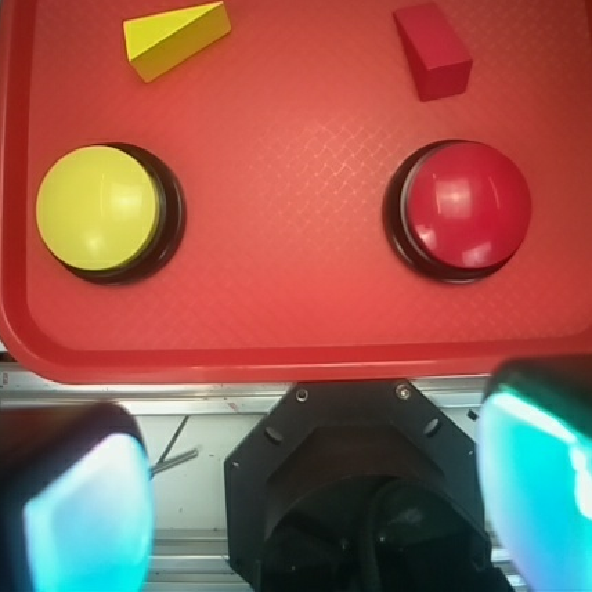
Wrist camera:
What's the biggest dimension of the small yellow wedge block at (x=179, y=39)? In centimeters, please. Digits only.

6.6

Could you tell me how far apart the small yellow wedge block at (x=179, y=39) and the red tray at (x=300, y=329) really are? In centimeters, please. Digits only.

19.1

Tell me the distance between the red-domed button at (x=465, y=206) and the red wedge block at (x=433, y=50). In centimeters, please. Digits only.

10.0

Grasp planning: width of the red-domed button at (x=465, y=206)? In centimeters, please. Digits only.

7.6

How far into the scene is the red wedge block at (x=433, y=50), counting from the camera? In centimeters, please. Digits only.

26.9

